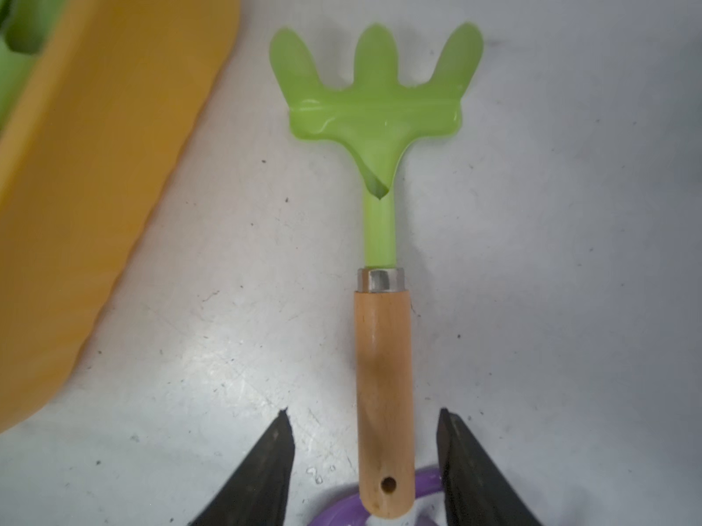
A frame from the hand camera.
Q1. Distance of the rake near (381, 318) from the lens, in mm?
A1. 109 mm, roughly.

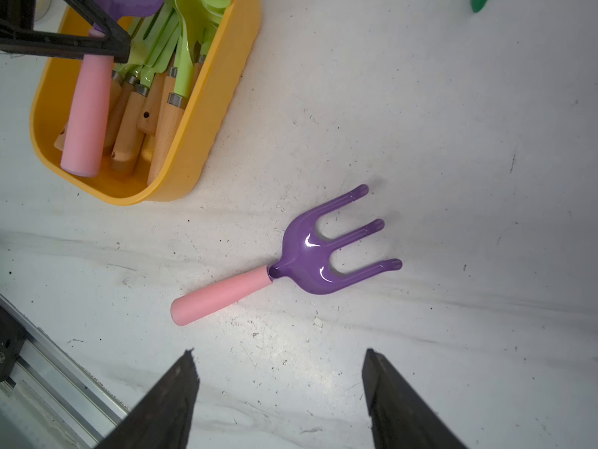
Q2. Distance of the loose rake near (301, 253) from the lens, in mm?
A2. 227 mm, roughly.

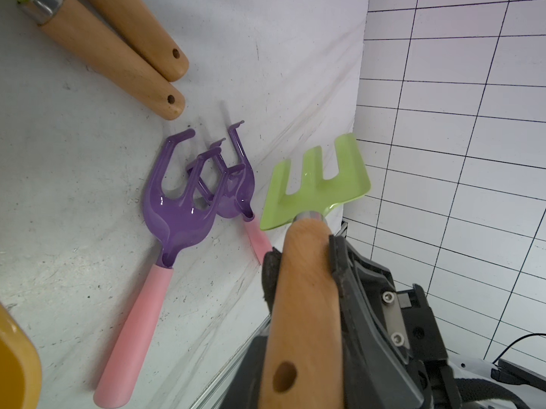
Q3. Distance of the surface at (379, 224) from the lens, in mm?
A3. 705 mm, roughly.

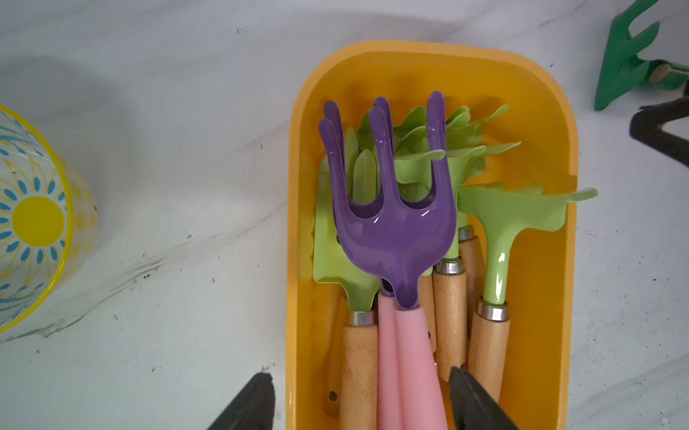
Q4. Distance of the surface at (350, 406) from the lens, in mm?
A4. 173 mm, roughly.

